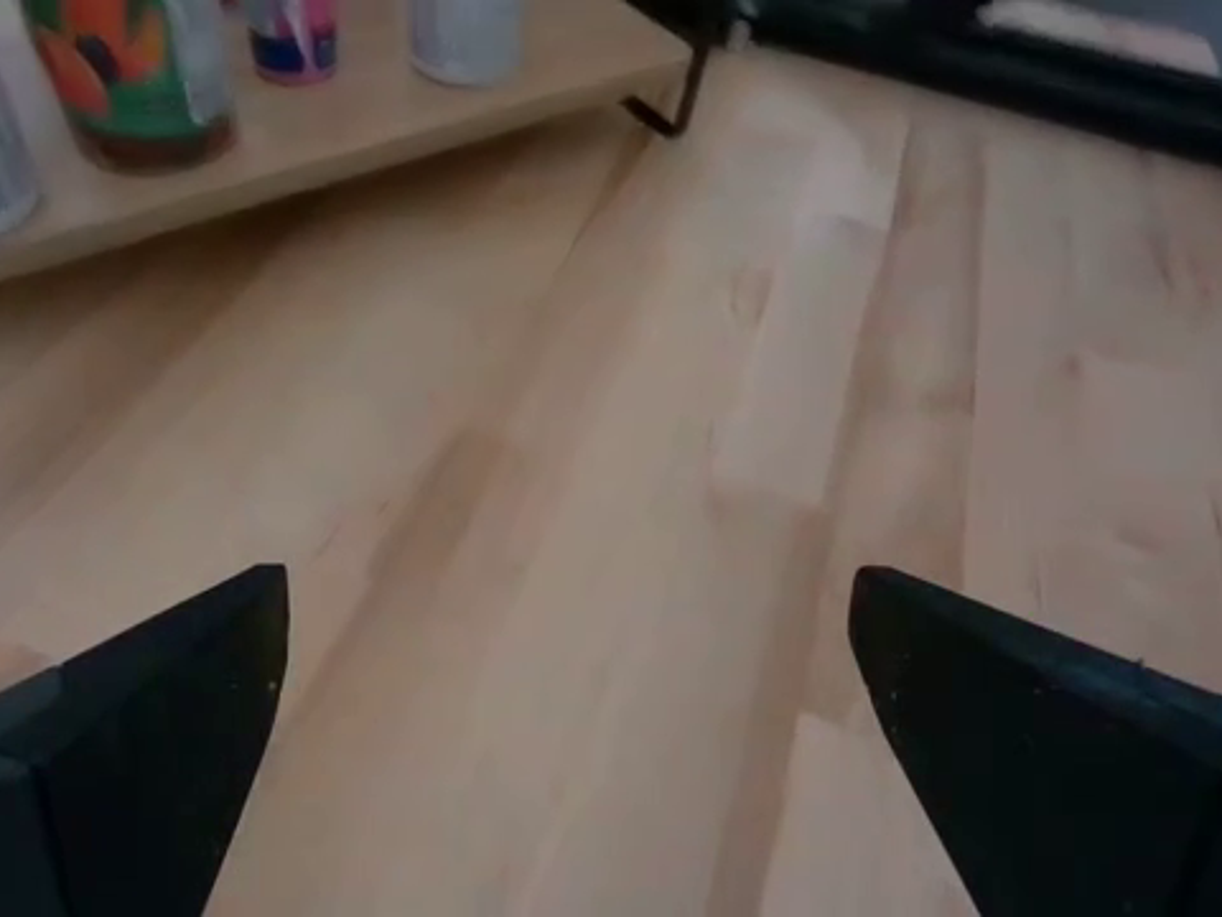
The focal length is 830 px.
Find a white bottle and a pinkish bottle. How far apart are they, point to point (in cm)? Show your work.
White bottle: at (472, 47), depth ≈ 36.1 cm
Pinkish bottle: at (291, 42), depth ≈ 34.6 cm
Gap across the image ≈ 7.6 cm
Depth gap = 36.1 − 34.6 = 1.5 cm
Straight-line distance = √(gap across the image² + depth gap²) = √(7.6² + 1.5²) = 7.7 cm
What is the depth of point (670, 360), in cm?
34.5
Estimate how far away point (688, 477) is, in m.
0.308
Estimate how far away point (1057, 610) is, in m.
0.288
